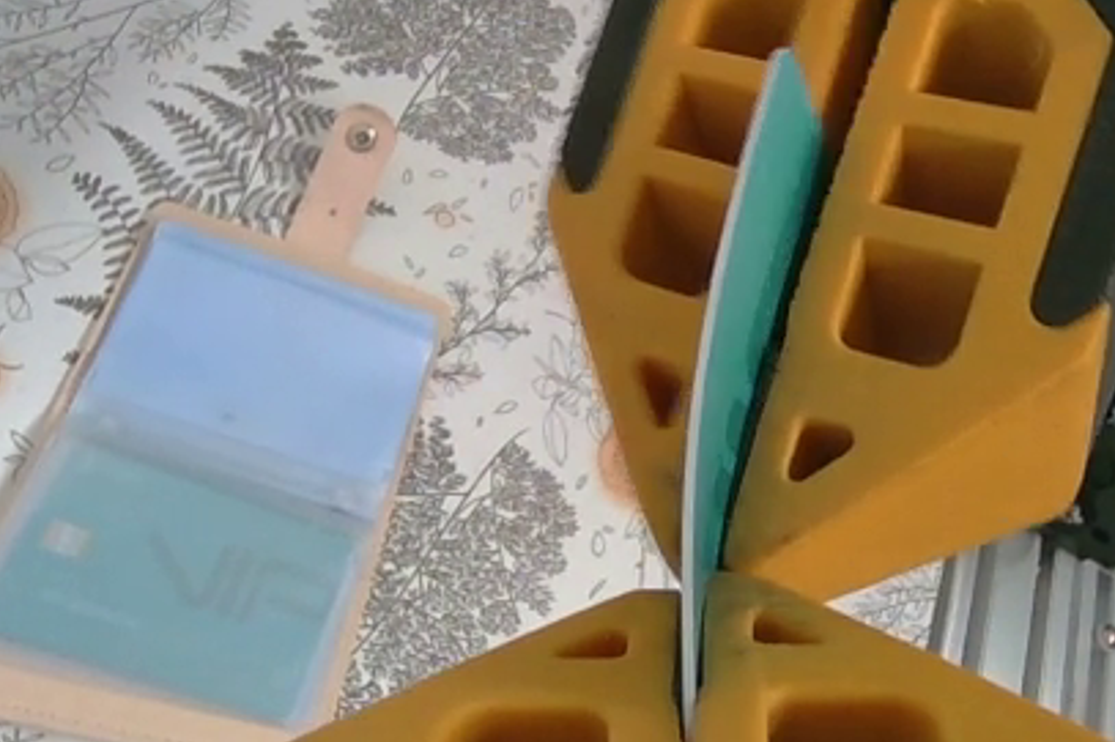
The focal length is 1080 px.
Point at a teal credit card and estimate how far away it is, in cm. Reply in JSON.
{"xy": [152, 579], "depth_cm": 30.2}
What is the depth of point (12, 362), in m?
0.319
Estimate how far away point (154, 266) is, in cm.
34.0
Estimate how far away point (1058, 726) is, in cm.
6.6
